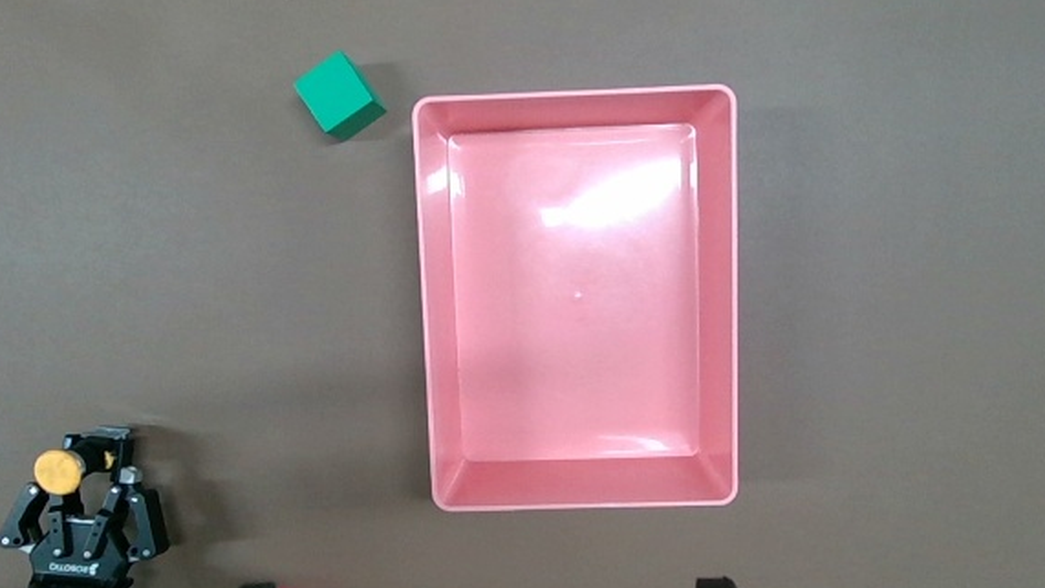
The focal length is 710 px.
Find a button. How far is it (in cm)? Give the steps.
Location: (59, 471)
Edge pixels: (59, 449), (59, 495)
Size in the image = 495 - 449 = 46 px
Physical size ≈ 3.6 cm
Depth = focal length * physical size / size in the image = 710 * 3.6 / 46 = 55.6 cm
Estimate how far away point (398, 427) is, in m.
0.664
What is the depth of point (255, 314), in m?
0.656
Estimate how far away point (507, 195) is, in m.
0.636
